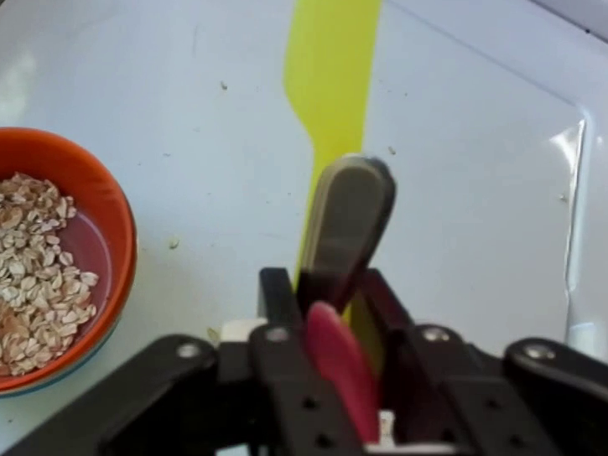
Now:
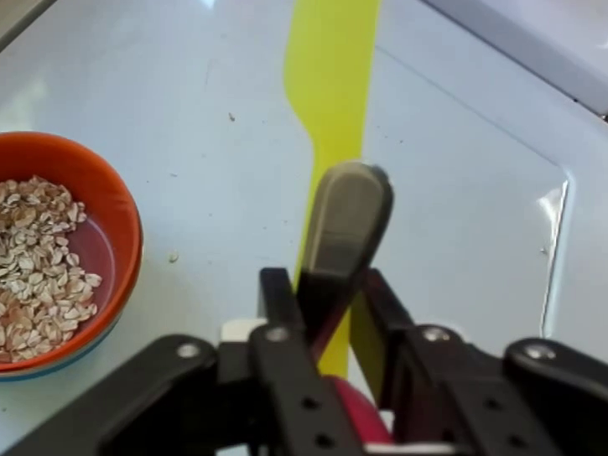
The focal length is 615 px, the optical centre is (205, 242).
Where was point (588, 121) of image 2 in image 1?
[603, 53]
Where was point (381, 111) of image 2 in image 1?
[382, 65]
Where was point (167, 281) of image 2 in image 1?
[168, 269]
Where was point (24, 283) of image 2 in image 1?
[17, 290]
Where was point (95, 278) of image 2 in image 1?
[91, 277]
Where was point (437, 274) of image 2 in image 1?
[452, 234]
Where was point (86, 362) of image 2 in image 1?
[92, 362]
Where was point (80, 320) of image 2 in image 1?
[79, 323]
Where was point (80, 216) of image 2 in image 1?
[69, 211]
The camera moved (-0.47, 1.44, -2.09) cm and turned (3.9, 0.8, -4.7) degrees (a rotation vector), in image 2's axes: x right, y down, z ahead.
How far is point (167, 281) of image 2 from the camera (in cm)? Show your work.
In image 1: (168, 269)
Lens distortion: small
Without the rotation = (168, 269) rotated by (-3.9, -0.8, 4.7) degrees = (155, 308)
Shift in y = 308 - 281 = 27 px
Pixels from centre = 308 - 242 = 66 px
Depth = (focal length * move down - pixels from centre * move ahead) / shift = (615 * 1.44 - 66 * (-2.09)) / 27 = (885.6 - (-137.94)) / 27 = 1023.54 / 27 = 37.9 cm
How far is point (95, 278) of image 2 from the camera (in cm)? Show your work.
In image 1: (91, 277)
Lens distortion: small
Without the rotation = (91, 277) rotated by (-3.9, -0.8, 4.7) degrees = (77, 309)
Shift in y = 309 - 278 = 31 px
Pixels from centre = 309 - 242 = 67 px
Depth = (focal length * move down - pixels from centre * move ahead) / shift = (615 * 1.44 - 67 * (-2.09)) / 31 = (885.6 - (-140.03)) / 31 = 1025.63 / 31 = 33.1 cm
